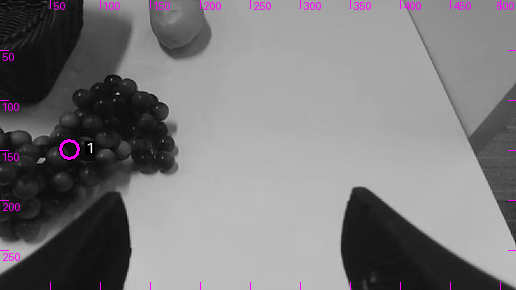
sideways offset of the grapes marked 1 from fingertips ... left 12.1 centimeters
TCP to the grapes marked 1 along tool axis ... 18.4 centimeters
